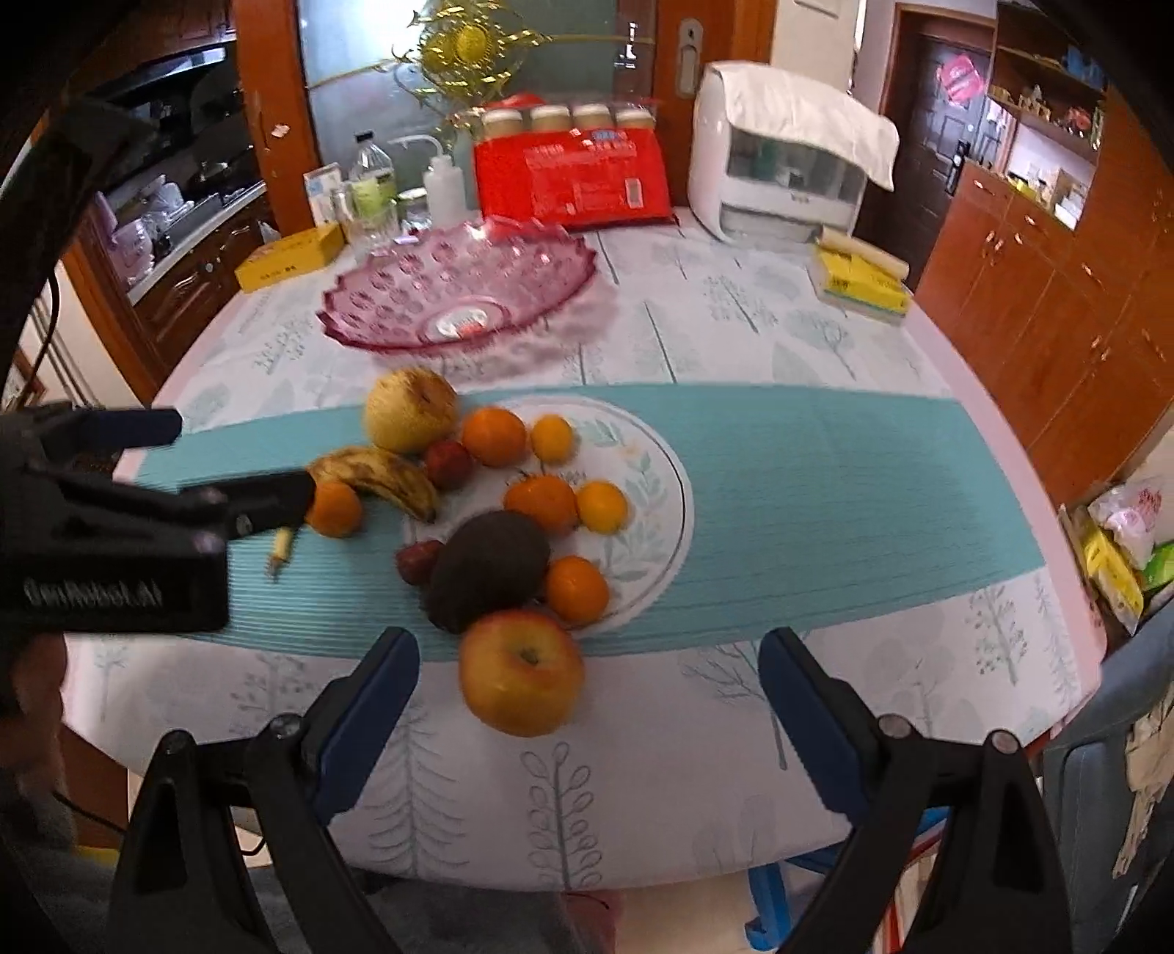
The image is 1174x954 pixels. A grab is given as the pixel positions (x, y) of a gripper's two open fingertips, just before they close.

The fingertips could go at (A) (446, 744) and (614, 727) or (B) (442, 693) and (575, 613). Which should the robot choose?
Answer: B

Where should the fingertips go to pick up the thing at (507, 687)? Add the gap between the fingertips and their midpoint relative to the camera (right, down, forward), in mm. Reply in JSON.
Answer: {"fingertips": [[453, 715], [594, 638]], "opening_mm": 86, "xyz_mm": [-33, 90, 219]}

